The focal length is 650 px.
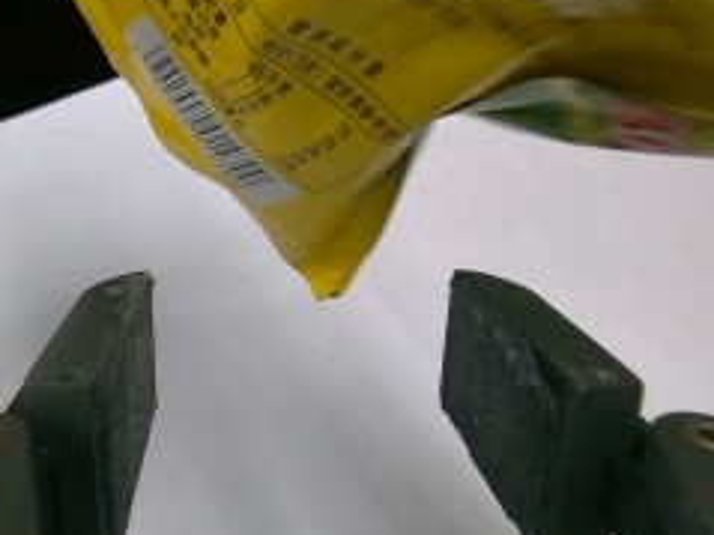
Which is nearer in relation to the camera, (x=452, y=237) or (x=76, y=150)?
(x=452, y=237)

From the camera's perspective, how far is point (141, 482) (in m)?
0.184

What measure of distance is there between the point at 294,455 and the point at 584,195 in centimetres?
15.4

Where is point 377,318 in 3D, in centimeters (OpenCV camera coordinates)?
(0.6, 1.8, 22.7)

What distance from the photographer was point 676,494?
6.5 cm

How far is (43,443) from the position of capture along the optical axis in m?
0.066

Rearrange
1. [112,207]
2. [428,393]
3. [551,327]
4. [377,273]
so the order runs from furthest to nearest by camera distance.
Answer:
[112,207] → [377,273] → [428,393] → [551,327]

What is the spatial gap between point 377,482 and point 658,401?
0.278 feet

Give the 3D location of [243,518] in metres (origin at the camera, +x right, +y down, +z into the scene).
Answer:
(-0.032, 0.070, 0.177)

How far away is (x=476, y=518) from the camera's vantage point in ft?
0.579

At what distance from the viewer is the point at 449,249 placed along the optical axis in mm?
249

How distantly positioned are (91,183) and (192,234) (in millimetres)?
65

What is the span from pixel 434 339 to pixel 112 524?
0.158 meters

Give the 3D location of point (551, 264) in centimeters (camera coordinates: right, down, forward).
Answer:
(6.6, -0.1, 24.1)

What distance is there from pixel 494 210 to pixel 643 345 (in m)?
0.075

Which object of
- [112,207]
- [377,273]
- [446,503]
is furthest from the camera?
[112,207]

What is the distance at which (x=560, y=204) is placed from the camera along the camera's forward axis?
26.4cm

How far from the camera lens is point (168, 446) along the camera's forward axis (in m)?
0.193

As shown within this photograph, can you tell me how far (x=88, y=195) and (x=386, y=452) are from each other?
0.586 feet

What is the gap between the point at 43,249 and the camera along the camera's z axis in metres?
0.256

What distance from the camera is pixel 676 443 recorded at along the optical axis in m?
0.071

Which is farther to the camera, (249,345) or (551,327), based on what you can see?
(249,345)
